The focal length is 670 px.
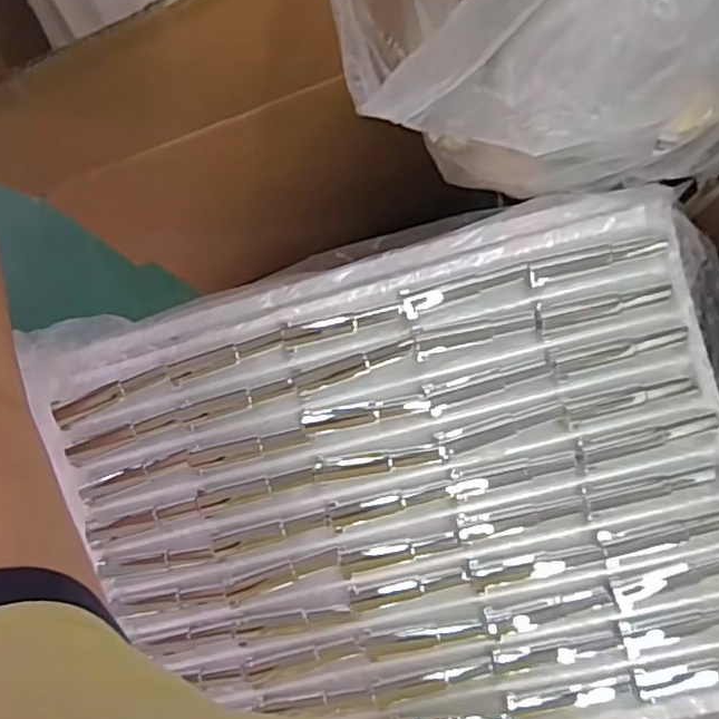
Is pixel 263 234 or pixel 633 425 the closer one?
pixel 633 425

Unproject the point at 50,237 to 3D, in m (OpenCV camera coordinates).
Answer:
(-0.546, -0.203, 1.157)

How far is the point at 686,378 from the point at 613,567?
0.125 metres

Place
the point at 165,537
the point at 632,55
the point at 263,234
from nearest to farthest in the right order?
1. the point at 632,55
2. the point at 165,537
3. the point at 263,234

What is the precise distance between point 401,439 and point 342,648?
143mm

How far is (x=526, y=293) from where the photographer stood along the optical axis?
1.476 ft

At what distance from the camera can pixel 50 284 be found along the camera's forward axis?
1171 mm

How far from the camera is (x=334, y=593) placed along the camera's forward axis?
0.423 m

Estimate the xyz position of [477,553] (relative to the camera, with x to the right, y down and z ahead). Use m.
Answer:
(0.073, 0.128, 0.427)

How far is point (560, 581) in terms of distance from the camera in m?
0.427

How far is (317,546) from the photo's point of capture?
423 millimetres

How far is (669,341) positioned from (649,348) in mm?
12

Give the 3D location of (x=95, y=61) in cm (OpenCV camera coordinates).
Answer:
(-16.8, -18.1, 43.2)

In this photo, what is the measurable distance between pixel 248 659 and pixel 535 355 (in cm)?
27.2

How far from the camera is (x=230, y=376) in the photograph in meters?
0.438

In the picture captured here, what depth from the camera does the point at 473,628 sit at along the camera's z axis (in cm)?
42.5

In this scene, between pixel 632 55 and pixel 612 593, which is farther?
pixel 612 593

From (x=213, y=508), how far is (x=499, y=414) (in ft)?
0.637

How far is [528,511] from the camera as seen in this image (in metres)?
0.430

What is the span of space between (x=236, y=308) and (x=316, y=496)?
0.139 meters

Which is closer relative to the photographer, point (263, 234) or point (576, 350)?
point (576, 350)

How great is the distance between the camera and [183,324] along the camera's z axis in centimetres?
45.6

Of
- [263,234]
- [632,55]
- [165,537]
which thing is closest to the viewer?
[632,55]
